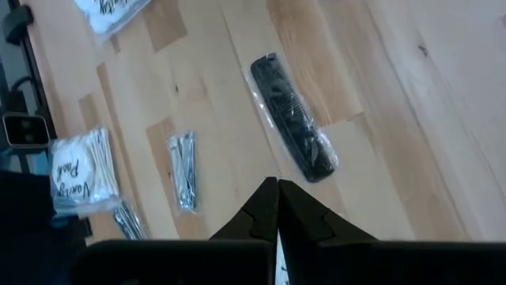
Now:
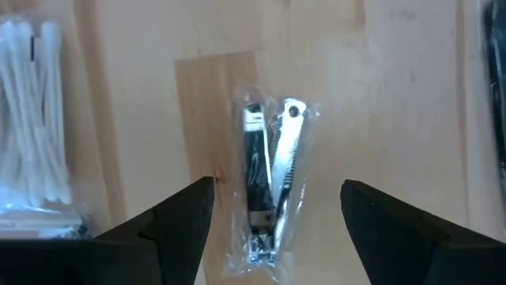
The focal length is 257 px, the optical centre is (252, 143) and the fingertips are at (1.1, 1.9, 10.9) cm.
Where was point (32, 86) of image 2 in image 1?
[100, 152]
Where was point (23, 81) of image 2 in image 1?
[97, 151]
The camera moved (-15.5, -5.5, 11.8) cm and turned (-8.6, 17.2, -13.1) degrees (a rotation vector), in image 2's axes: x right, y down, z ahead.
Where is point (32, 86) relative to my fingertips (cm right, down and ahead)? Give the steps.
In image 1: (100, 152)
Lens distortion: small
Corrected for the turn = (100, 152) rotated by (8.6, -17.2, 13.1) degrees = (-28, 54)
Shift in x = -28 − 32 = -60 px
Pixels from centre = -28 − 252 = -280 px
Depth = (focal length × move right − pixels from centre × move ahead) ÷ shift = (257 × (-15.5) − (-280) × 11.8) ÷ (-60) = (-3983.5 − (-3304)) ÷ (-60) = -679.5 ÷ (-60) = 11.3 cm
Right of the camera = (x − centre x) × depth ÷ focal length = (32 − 252) × 11.3 ÷ 257 = -9.7 cm
Down from the camera = (y − centre y) × depth ÷ focal length = (86 − 143) × 11.3 ÷ 257 = -2.5 cm
Offset = (right, down, depth) − fingertips = (-9.7, -2.5, 11.3) − (1.1, 1.9, 10.9) = (-10.8, -4.4, 0.4) cm
Would the fingertips close on that exact spot? no
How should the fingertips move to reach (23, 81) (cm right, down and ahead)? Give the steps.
In image 1: (97, 151)
Lens distortion: small
Corrected for the turn = (97, 151) rotated by (8.6, -17.2, 13.1) degrees = (-33, 52)
Shift in x = -33 − 23 = -56 px
Pixels from centre = -33 − 252 = -285 px
Depth = (focal length × move right − pixels from centre × move ahead) ÷ shift = (257 × (-15.5) − (-285) × 11.8) ÷ (-56) = (-3983.5 − (-3363)) ÷ (-56) = -620.5 ÷ (-56) = 11.1 cm
Right of the camera = (x − centre x) × depth ÷ focal length = (23 − 252) × 11.1 ÷ 257 = -9.9 cm
Down from the camera = (y − centre y) × depth ÷ focal length = (81 − 143) × 11.1 ÷ 257 = -2.7 cm
Offset = (right, down, depth) − fingertips = (-9.9, -2.7, 11.1) − (1.1, 1.9, 10.9) = (-11.0, -4.6, 0.2) cm
Would the fingertips close on that exact spot? no
